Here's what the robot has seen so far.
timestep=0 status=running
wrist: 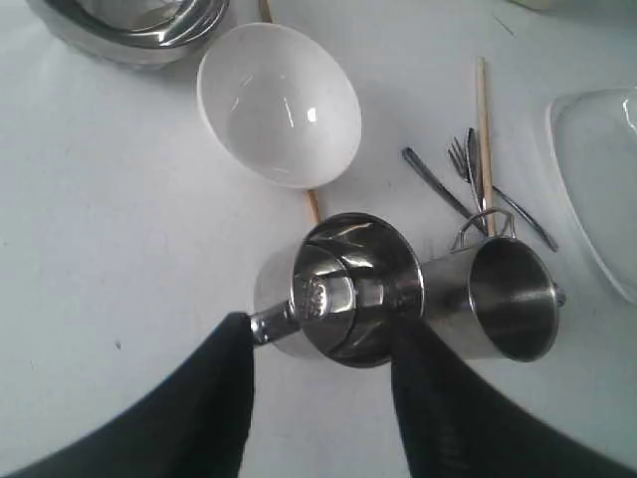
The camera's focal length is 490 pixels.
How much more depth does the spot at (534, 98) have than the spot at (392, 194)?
Roughly 14.5 centimetres farther from the camera.
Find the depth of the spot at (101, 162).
29.9 centimetres, roughly.
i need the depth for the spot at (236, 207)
Looks like 33.1 centimetres.
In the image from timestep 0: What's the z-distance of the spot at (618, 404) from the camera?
Somewhere near 44.4 centimetres.
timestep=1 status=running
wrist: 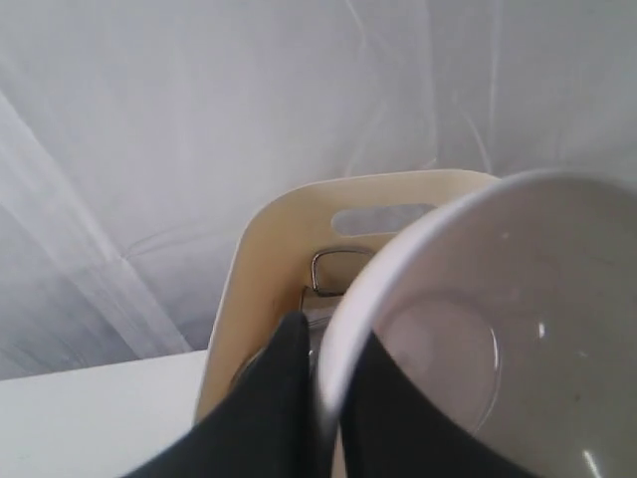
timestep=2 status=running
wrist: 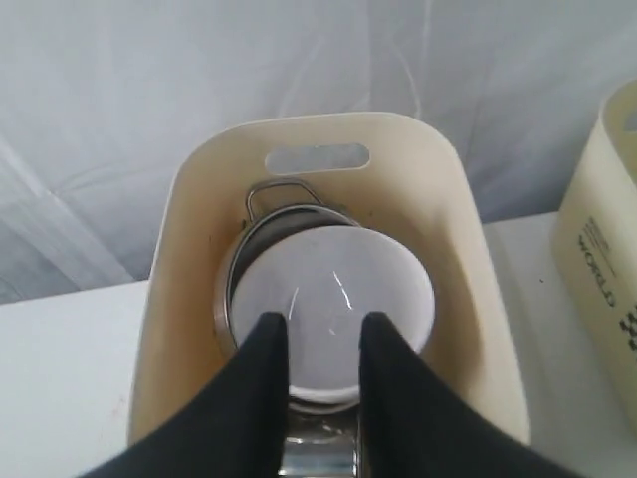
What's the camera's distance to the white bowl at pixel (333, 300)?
Roughly 26.7 centimetres from the viewpoint.
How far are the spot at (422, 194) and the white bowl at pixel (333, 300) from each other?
It comes to 11.8 centimetres.
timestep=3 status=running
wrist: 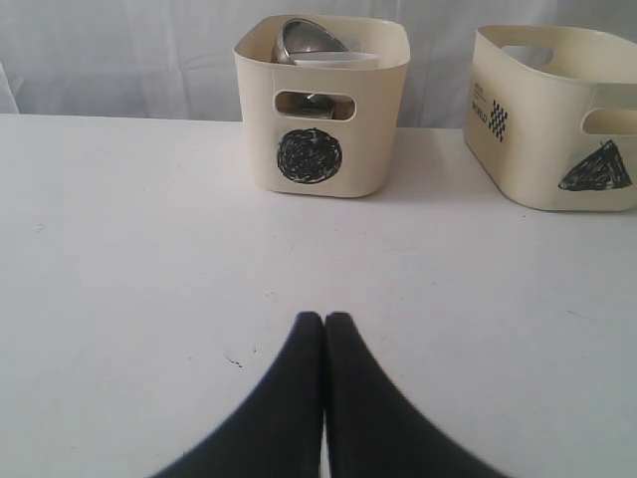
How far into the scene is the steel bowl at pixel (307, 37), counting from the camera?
Estimated at 68.2 centimetres.
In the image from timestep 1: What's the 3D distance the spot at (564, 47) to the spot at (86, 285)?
approx 44.0 centimetres
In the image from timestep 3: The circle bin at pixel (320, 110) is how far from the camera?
The camera is 58.3 centimetres from the circle bin at pixel (320, 110).
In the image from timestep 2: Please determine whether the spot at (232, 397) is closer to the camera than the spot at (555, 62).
Yep.
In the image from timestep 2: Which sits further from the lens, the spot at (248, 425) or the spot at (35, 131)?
The spot at (35, 131) is more distant.
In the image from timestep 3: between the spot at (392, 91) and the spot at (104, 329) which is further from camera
The spot at (392, 91), it's more distant.
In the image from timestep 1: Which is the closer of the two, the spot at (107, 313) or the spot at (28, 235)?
It's the spot at (28, 235).
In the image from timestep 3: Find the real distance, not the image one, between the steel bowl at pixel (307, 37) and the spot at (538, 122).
roughly 32.3 centimetres
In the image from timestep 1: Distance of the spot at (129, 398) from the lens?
Around 39.5 centimetres.
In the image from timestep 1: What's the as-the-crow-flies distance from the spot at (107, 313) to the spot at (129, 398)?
Close to 12.5 centimetres.
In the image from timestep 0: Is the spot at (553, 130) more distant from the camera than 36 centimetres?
Yep.
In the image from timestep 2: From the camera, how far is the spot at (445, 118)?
Depth: 42.5 centimetres.
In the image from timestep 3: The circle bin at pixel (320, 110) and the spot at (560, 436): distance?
It comes to 40.7 centimetres.
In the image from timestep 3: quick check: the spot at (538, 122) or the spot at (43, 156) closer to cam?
That would be the spot at (538, 122).
